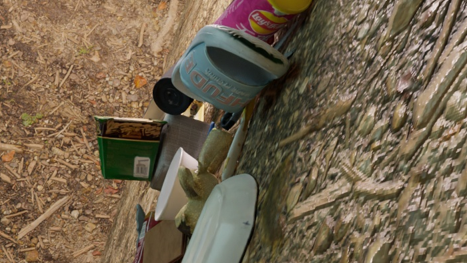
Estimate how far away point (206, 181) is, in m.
0.802
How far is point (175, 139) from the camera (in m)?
1.006
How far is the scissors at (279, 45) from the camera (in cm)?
80.7
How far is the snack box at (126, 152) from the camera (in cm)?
103.6
